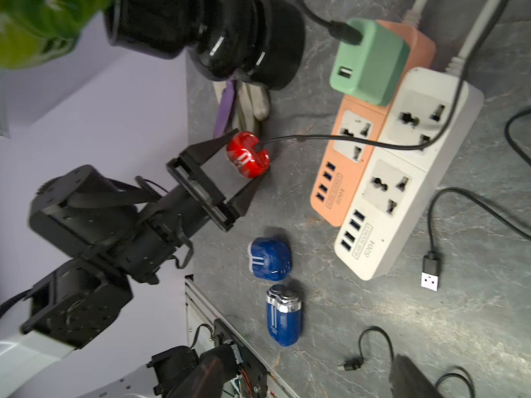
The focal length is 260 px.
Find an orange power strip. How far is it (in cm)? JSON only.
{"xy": [345, 169], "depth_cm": 23.7}
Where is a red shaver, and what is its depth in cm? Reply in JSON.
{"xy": [248, 155], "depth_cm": 33.4}
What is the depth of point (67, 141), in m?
0.521
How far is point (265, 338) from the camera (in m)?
0.432
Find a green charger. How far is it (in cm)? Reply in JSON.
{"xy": [370, 64], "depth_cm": 17.0}
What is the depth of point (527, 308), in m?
0.173
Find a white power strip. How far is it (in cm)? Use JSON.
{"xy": [409, 188], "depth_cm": 19.4}
